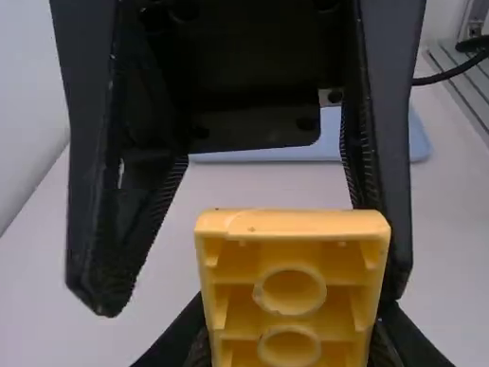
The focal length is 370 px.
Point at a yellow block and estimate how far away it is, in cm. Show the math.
Position in the image: (291, 295)
Edges: (203, 297), (379, 297)
Size in the image = 379 − 203 = 176 px
True size ≈ 3.2 cm
Depth = focal length × true size ÷ size in the image = 370 × 3.2 ÷ 176 = 6.7 cm
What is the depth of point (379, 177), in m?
0.07
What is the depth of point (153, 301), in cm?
38.1
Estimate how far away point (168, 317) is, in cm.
36.8
